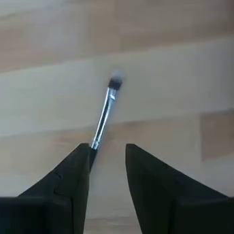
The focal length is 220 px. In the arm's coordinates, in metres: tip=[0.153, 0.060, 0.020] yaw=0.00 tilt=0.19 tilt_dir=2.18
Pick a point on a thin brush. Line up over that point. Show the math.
Thin brush: pixel (105, 115)
Going straight down, the gripper lands at: (108, 127)
Gap right in the image: about -0.002 m
Gap up in the image: about 0.008 m
Image right, in the arm's axes = (cos(yaw), sin(yaw)) = (cos(0.00), sin(0.00)) = (1.000, 0.000)
Image up, in the arm's axes = (-sin(yaw), cos(yaw)) = (0.000, 1.000)
Move = gap right * image right + gap up * image up = -0.002 * (1.000, 0.000) + 0.008 * (0.000, 1.000) = (-0.002, 0.008) m
New position = tip + move = (0.153, 0.060) + (-0.002, 0.008) = (0.151, 0.068) m
Distance to move = sqrt((-0.002)^2 + 0.008^2) = 0.008 m
Already lined up (within 0.02 m)? 0.008 < 0.02, so yes
